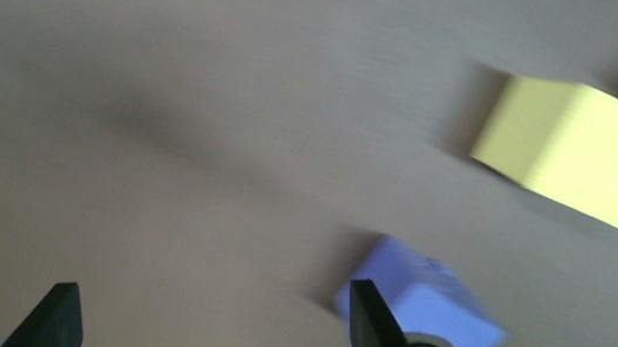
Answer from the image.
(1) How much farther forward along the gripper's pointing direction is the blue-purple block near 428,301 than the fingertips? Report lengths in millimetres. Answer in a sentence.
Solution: Only counting the approach direction, the blue-purple block near 428,301 is forward of the fingertip plane by 84 millimetres.
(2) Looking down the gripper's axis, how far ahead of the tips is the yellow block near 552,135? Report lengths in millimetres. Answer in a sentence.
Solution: The yellow block near 552,135 lies ahead of the gripper tips, along the gripper axis, by 81 millimetres.
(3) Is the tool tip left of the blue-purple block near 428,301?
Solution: yes
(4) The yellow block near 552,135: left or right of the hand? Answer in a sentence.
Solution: With the gripper as reference, the yellow block near 552,135 sits to the right.
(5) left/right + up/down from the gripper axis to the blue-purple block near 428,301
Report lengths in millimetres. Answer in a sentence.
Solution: Aligning the claw with the blue-purple block near 428,301 in the gripper's frame takes 113 millimetres to the right and 52 millimetres down.
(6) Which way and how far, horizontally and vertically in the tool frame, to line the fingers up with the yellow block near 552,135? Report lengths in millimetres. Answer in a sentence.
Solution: To center the yellow block near 552,135 on the tool axis, the gripper moves 174 millimetres to the right and 42 millimetres up.
